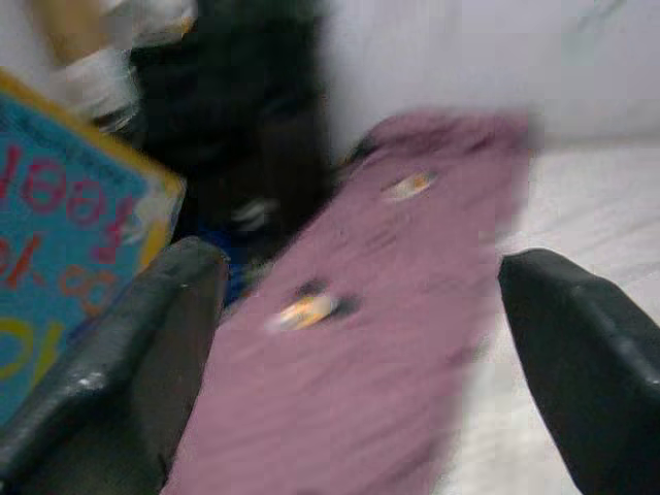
From where the camera sits, does the spot at pixel column 330, row 373 lie nearer than the spot at pixel column 583, row 27? Answer yes or no. -> Yes.
Depth estimate for the spot at pixel column 252, row 40, please. Roughly is fine. -> About 0.93m.
camera to the spot at pixel column 175, row 361 distance pls
Roughly is fine. -> About 0.07m.
